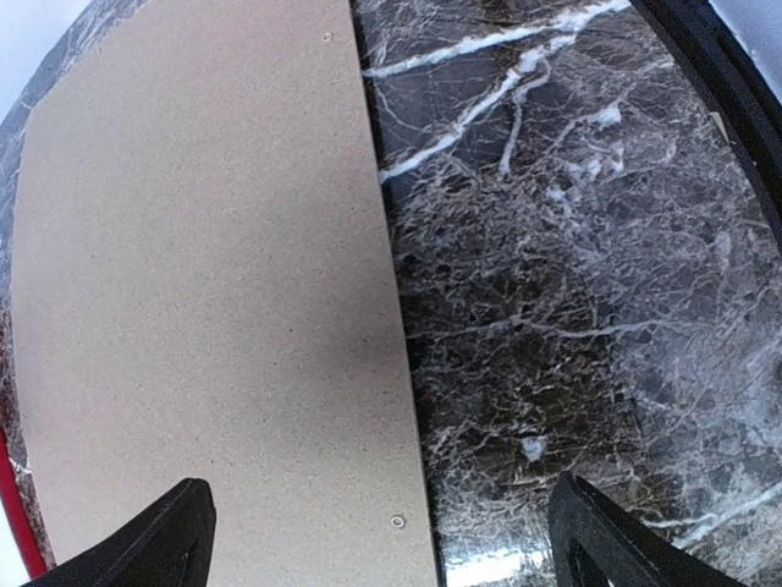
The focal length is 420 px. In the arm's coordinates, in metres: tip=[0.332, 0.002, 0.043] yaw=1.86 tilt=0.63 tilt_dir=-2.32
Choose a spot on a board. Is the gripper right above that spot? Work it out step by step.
Board: pixel (208, 281)
Going straight down, the gripper lands at: (415, 470)
Offset right in the image ~ -0.086 m
Offset up in the image ~ 0.063 m
Image right, in the arm's axes = (cos(yaw), sin(yaw)) = (cos(1.86), sin(1.86)) = (-0.285, 0.958)
Image up, in the arm's axes = (-sin(yaw), cos(yaw)) = (-0.958, -0.285)
Move = offset right * image right + offset up * image up = -0.086 * (-0.285, 0.958) + 0.063 * (-0.958, -0.285) = (-0.036, -0.100) m
Target = tip + move = (0.332, 0.002) + (-0.036, -0.100) = (0.296, -0.098) m
Length of the move = sqrt((-0.036)**2 + (-0.100)**2) = 0.106 m
Lined up (within 0.02 m)? 0.106 >= 0.02, so no
